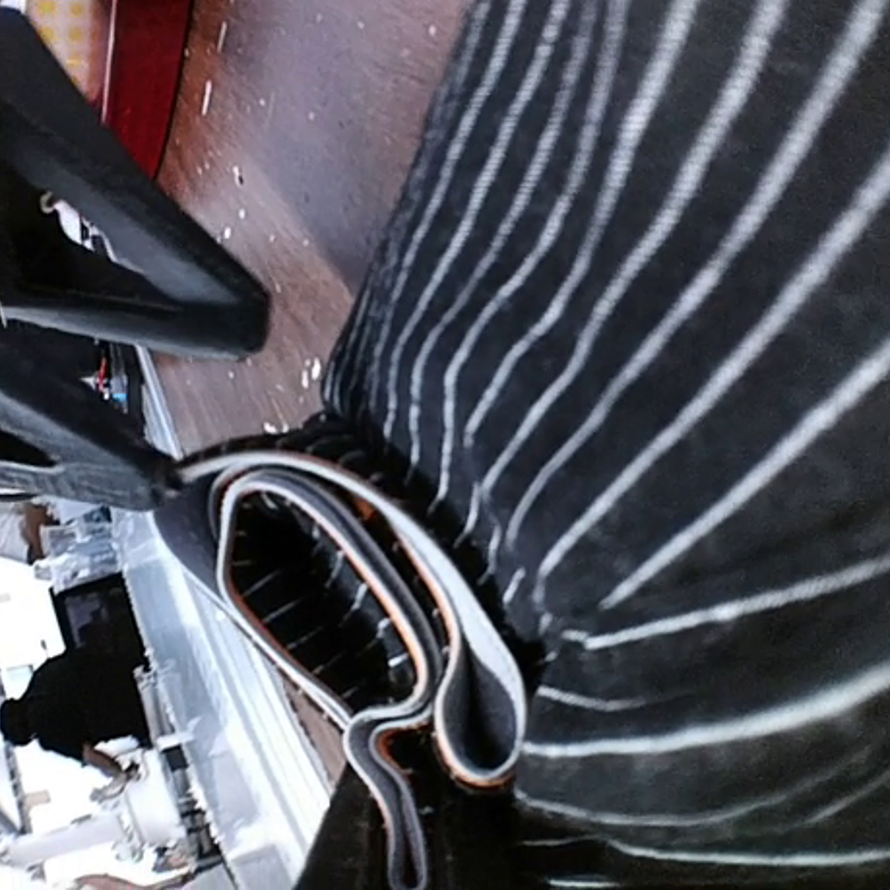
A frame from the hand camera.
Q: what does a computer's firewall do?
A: filters network traffic to block unwanted connections
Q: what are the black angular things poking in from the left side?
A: they look like the fingers of the gripper.
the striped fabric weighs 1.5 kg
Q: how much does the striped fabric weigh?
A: it weighs 1.5 kg.
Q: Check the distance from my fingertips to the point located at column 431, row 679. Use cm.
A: 2.6 cm.
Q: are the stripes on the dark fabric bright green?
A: no, they're white or light grey
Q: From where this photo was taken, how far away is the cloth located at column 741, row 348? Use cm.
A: 4.5 cm.
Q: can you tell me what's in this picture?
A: a close, tilted view of striped fabric with a folded band beside it, black gripper fingers at the edge, and a brownish surface and cluttered room behind.
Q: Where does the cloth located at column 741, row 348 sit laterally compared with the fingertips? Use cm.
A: 2.4 cm to the right.
